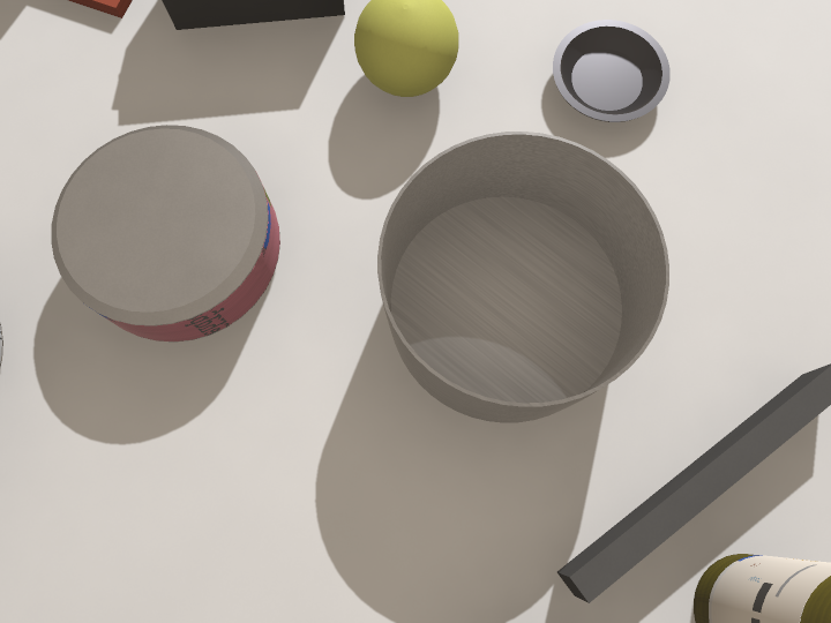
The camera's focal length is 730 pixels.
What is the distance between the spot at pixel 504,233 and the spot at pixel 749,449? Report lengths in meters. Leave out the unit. 0.127
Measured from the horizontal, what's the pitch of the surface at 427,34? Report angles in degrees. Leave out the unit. 36
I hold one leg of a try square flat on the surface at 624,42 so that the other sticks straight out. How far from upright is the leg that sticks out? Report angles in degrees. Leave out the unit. 46
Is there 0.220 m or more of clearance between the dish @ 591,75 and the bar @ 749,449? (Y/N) N
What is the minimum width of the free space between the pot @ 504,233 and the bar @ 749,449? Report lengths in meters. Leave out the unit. 0.045
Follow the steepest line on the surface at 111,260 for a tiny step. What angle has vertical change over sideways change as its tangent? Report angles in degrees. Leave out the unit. 0
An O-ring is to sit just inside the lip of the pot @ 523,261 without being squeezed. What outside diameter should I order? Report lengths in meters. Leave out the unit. 0.099
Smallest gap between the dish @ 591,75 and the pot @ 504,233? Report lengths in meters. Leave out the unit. 0.044
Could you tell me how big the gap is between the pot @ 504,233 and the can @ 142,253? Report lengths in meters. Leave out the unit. 0.048
